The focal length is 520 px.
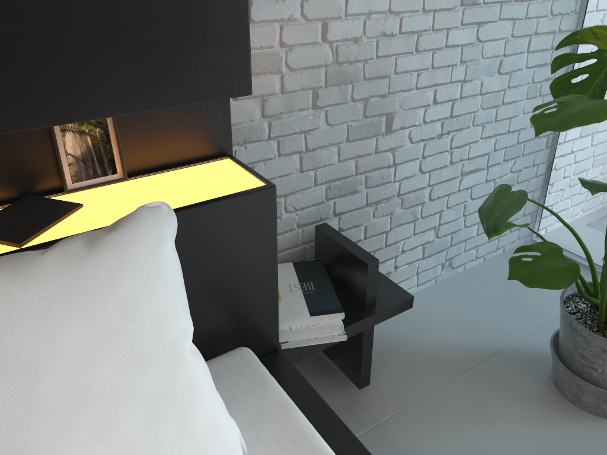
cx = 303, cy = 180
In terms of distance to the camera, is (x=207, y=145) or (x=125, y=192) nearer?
(x=125, y=192)

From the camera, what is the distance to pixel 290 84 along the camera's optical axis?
1.38m

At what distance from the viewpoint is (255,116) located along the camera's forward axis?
1.35m

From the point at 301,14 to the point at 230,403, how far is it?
36.1 inches

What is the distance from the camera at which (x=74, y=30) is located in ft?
2.88

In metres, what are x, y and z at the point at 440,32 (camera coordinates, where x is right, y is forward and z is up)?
(0.42, 1.62, 0.46)

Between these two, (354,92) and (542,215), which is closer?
(354,92)

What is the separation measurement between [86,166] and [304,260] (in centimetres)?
78

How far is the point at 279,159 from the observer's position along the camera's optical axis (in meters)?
1.44

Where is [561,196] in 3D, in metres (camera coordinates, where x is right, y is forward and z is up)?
(1.10, 2.24, -0.07)

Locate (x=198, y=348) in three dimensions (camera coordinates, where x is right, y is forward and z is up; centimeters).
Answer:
(-23, 113, -36)

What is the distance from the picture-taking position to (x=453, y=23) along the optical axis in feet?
5.38

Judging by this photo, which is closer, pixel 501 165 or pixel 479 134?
pixel 479 134

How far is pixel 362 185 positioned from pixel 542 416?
841 millimetres

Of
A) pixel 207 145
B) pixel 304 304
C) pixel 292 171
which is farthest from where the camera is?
pixel 292 171

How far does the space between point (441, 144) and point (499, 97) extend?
31 cm

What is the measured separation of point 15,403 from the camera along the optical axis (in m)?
0.67

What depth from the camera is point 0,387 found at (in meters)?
0.67

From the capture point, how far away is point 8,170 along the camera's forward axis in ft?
3.28

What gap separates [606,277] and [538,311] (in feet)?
2.03

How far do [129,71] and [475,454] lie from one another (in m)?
1.28

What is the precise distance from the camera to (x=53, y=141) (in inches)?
39.8

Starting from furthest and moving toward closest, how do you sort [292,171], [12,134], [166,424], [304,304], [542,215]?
[542,215]
[292,171]
[304,304]
[12,134]
[166,424]
